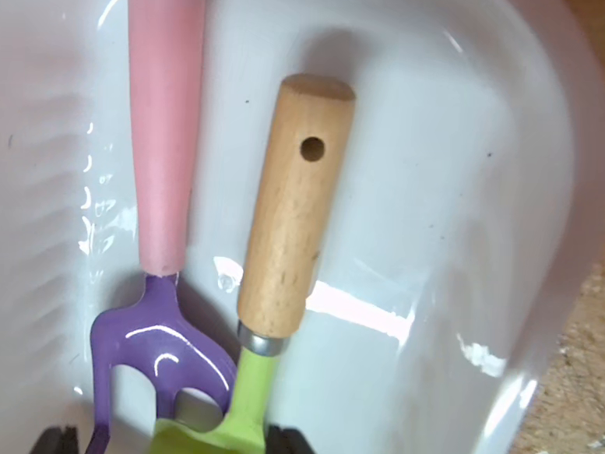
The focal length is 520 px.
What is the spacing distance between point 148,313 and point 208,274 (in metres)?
0.029

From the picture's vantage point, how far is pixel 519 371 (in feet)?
0.379

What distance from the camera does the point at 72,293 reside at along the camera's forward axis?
0.734 feet

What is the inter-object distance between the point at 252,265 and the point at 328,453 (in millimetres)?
84

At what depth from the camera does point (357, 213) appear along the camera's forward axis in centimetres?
18.2

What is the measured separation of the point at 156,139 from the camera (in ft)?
0.553

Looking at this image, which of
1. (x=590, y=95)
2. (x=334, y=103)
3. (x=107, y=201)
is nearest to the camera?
(x=590, y=95)

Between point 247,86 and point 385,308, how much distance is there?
8.5 cm

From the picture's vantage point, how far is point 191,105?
0.553ft

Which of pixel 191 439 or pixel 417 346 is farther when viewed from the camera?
pixel 191 439

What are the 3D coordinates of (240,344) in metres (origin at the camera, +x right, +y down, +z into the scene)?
(-0.027, 0.043, 0.213)

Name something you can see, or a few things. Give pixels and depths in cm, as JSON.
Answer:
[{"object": "rake", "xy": [297, 201], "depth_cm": 16.3}, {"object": "pink handle", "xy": [166, 128], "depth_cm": 16.8}, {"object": "white storage box", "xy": [462, 160], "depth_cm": 17.0}]

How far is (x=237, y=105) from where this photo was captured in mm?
180

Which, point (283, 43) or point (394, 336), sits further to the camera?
point (394, 336)

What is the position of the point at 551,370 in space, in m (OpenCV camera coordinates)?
(0.072, 0.039, 0.186)

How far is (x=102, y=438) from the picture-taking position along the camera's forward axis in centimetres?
23.9

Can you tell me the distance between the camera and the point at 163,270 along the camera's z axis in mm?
193

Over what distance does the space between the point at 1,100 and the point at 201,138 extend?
0.070 m
